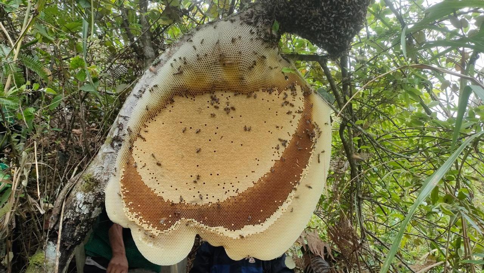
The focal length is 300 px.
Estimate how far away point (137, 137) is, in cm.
135.9
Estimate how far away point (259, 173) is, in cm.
140.3
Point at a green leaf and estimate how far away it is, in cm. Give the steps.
Location: (461, 112)
Endpoints: (452, 147), (467, 86)
Apparent size = sqrt((467 - 452)**2 + (147 - 86)**2) = 63 px
Real size ~ 20.0 cm
Depth = focal length * real size / apparent size = 300 * 20.0 / 63 = 95.2 cm
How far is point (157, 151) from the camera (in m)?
1.37
